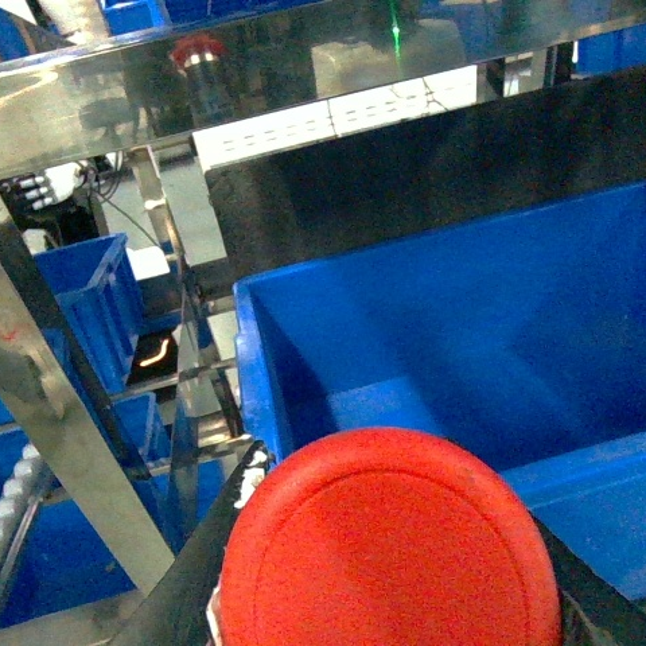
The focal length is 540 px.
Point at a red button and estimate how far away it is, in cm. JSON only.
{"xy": [388, 557], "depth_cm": 6.4}
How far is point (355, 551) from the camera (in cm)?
6.4
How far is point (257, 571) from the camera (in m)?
0.06
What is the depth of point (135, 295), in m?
1.01
